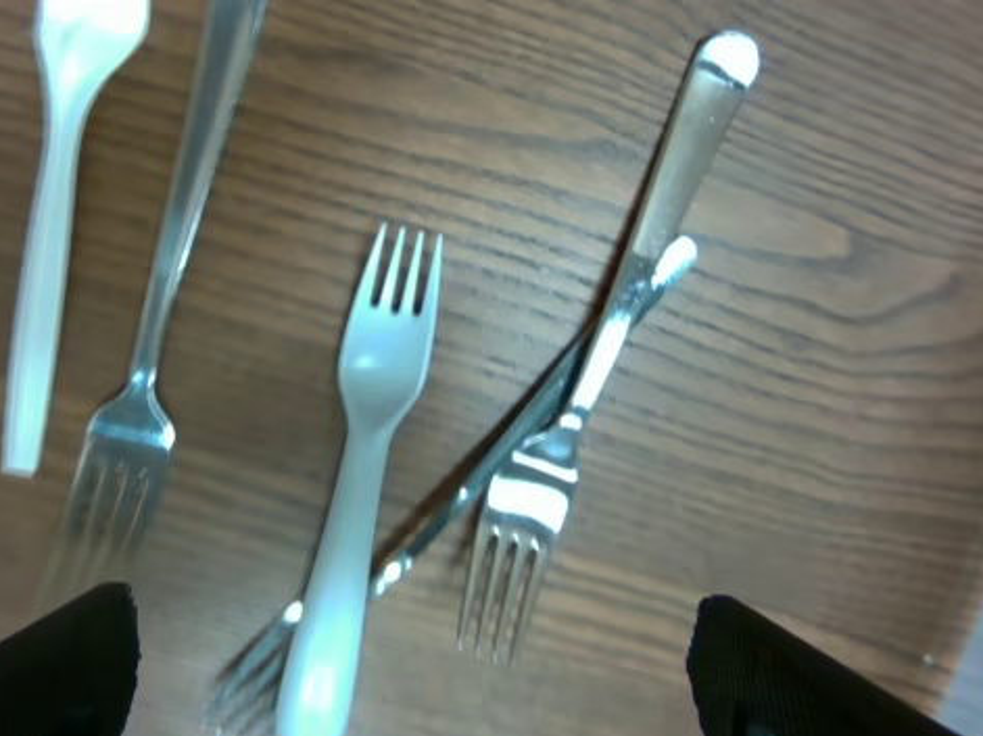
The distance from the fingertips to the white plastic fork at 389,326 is 11.3 cm.
